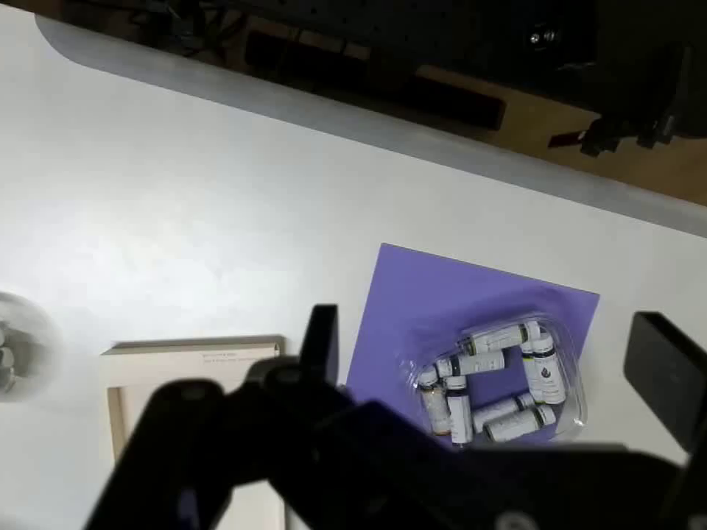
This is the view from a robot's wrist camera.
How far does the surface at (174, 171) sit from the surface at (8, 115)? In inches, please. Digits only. 6.4
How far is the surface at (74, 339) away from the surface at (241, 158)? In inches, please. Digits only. 10.4
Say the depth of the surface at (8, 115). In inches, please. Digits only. 21.6
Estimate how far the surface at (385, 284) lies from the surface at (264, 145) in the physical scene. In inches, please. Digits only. 7.7
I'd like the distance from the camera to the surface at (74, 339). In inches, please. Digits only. 23.4
